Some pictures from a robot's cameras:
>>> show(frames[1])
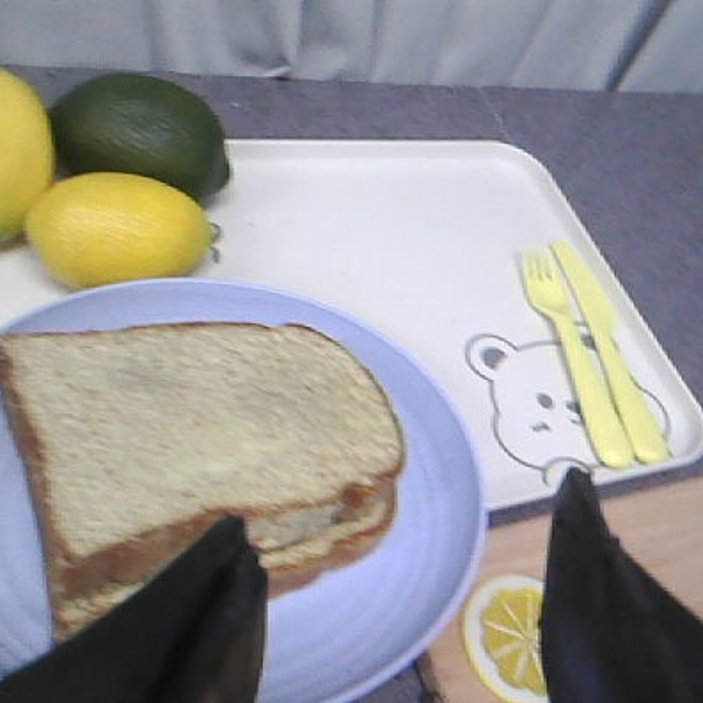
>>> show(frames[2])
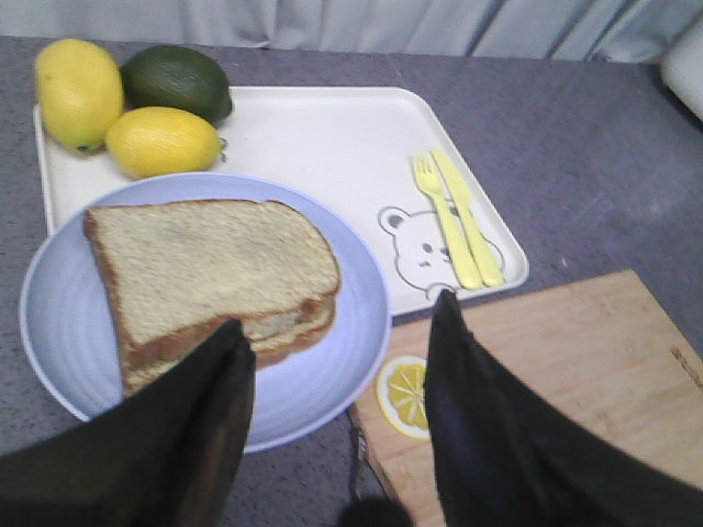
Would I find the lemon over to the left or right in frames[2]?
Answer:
left
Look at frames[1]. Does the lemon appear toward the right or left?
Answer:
left
